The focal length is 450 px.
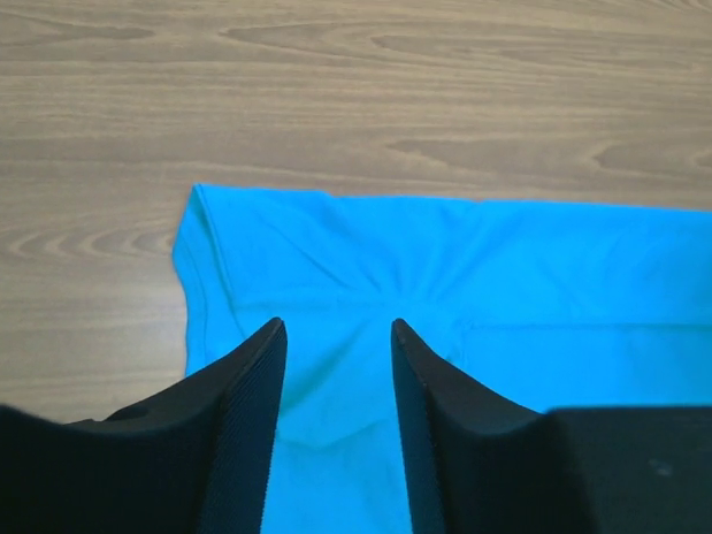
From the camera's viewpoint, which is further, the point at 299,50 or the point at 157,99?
the point at 299,50

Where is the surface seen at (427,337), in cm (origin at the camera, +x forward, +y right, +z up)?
(33.6, 5.3, -5.3)

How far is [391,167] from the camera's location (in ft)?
1.181

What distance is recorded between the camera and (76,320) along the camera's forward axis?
0.301 m

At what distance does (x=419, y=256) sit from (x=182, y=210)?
0.179 meters

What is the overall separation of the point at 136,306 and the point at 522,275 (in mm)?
290

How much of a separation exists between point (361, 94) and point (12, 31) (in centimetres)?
25.8

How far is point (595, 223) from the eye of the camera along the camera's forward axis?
1.261 ft

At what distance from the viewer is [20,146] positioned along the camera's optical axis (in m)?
0.312

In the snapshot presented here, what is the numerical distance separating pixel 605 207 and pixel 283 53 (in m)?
0.301

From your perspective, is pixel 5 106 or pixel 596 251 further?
pixel 596 251

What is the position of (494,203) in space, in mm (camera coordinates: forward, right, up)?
(367, 112, 52)

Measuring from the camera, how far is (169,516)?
0.060m

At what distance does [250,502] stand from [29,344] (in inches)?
10.91

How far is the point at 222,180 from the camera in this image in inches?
13.14

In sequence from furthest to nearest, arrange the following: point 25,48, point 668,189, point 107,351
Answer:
1. point 668,189
2. point 25,48
3. point 107,351

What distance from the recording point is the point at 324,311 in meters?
0.328

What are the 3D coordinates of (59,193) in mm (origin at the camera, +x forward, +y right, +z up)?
(311, -207, 51)

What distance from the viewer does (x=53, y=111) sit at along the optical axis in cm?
32.0

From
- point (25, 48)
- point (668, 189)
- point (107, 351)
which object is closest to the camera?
point (107, 351)

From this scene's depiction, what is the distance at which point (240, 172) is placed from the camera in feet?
1.107

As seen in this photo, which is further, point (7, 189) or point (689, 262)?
point (689, 262)

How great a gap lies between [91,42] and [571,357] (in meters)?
0.441
